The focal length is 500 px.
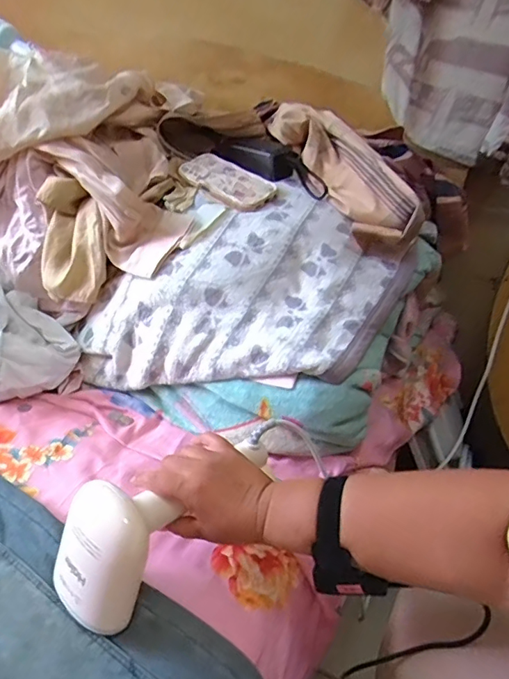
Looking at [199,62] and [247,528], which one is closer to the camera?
[247,528]

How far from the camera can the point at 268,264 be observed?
2.405ft

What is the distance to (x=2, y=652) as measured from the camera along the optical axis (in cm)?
41.1

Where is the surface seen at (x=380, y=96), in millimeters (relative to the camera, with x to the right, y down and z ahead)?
(264, -510, 1110)

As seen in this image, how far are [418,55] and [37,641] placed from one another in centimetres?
120.9

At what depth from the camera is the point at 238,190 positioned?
83.4 cm

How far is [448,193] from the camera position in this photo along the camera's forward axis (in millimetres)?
932

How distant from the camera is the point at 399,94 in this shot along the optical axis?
1080 millimetres

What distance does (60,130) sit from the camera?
793 mm

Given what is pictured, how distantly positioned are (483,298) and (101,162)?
893 millimetres

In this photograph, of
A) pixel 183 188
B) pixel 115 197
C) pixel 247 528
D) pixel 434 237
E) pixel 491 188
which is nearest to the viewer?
pixel 247 528

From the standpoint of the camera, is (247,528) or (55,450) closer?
(247,528)

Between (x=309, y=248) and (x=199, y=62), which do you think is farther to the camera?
(x=199, y=62)

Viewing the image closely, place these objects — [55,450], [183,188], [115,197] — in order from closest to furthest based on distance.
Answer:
[55,450] → [115,197] → [183,188]

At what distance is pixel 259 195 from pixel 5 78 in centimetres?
45.4

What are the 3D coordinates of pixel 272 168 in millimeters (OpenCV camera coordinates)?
(30, -290, 885)

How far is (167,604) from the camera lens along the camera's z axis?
47.9 centimetres

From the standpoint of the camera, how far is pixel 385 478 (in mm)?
437

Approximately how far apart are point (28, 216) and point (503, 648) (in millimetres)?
825

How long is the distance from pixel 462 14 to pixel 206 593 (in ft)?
3.987

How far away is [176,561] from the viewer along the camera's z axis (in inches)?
20.59

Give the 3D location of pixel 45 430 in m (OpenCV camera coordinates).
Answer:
(-0.281, 0.122, 0.659)

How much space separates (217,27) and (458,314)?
0.858 meters
